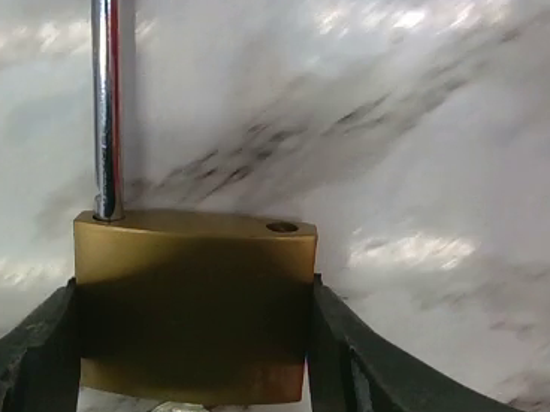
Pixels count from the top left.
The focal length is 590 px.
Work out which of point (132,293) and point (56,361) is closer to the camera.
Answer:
point (56,361)
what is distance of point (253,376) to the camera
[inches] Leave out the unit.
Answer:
5.6
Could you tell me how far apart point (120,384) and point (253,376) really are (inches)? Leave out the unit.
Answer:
1.3
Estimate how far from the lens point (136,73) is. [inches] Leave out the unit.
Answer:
5.3
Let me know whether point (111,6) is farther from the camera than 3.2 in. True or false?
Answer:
true
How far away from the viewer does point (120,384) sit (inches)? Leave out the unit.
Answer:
5.6
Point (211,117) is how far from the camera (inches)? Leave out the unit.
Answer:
5.5
